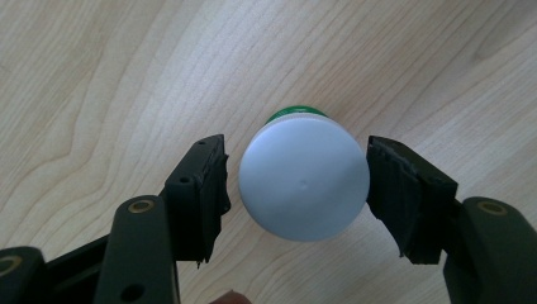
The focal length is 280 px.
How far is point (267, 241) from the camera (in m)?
0.15
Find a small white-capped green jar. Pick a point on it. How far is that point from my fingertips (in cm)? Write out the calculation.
Where the fingertips would meet: pixel (291, 170), depth ≈ 11.4 cm
Small white-capped green jar: pixel (304, 169), depth ≈ 8.4 cm
Ahead = object depth - fingertip depth = 8.4 - 11.4 = -3.0 cm
Right of the fingertips ≈ 0.1 cm
Down from the fingertips ≈ -0.2 cm
Distance = √(ahead² + right² + down²) = √((-3.0)² + 0.1² + (-0.2)²) = 3.0 cm
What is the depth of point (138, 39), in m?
0.13
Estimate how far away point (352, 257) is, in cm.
14.7
